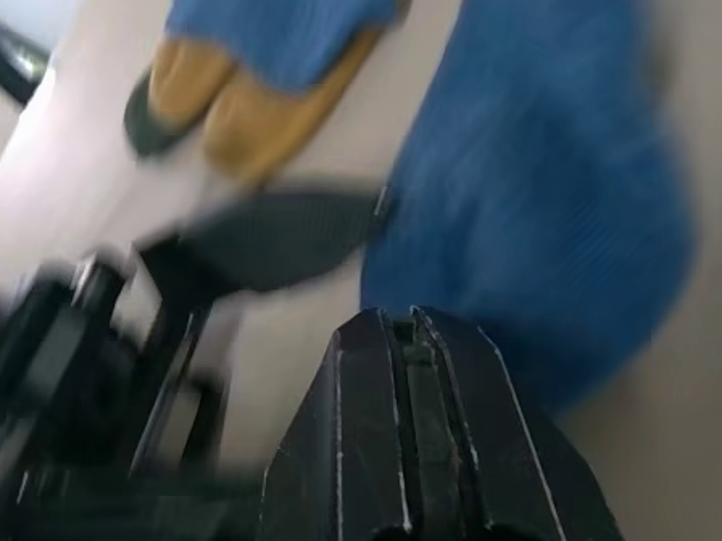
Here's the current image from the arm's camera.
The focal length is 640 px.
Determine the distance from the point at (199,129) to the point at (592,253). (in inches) 7.6
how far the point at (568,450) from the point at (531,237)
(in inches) 1.6
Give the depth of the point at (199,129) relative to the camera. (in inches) 9.9
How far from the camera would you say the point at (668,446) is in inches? 3.2
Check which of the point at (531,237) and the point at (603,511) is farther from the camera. point at (531,237)
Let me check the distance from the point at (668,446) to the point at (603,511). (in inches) 1.1
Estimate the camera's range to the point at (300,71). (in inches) 7.5
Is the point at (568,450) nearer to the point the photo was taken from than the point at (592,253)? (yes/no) Yes.
